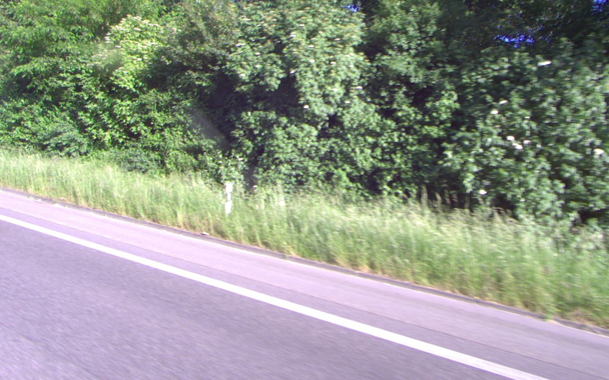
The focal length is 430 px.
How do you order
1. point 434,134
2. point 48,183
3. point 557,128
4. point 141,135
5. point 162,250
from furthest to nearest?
point 141,135 → point 48,183 → point 434,134 → point 557,128 → point 162,250

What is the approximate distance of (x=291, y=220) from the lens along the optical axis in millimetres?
9874

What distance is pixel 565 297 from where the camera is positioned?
6873mm

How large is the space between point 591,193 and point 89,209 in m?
12.9

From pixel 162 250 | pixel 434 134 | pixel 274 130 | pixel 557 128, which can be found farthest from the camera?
pixel 274 130

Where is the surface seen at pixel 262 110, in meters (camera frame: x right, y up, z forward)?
(-1.30, 2.37, 13.42)

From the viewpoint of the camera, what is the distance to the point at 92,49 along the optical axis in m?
19.0

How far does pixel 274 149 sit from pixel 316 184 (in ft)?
5.62

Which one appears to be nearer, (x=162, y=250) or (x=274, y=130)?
(x=162, y=250)

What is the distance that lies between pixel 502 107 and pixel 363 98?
391 cm

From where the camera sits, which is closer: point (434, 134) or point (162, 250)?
point (162, 250)

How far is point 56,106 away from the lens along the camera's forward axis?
64.5 ft

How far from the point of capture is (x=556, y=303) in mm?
6845

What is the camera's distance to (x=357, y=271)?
837cm

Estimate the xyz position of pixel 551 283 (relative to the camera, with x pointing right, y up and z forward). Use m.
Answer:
(4.01, -1.46, 7.10)

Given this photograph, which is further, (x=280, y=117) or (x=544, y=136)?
(x=280, y=117)

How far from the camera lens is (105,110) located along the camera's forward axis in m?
17.7

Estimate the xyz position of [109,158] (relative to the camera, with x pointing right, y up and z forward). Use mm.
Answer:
(-7976, 1233, 17676)

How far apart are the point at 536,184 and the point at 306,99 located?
599 centimetres

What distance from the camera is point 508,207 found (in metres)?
11.1

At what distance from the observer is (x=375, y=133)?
12.0m

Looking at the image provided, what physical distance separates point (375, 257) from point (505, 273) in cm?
230

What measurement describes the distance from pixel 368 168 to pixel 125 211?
6772mm
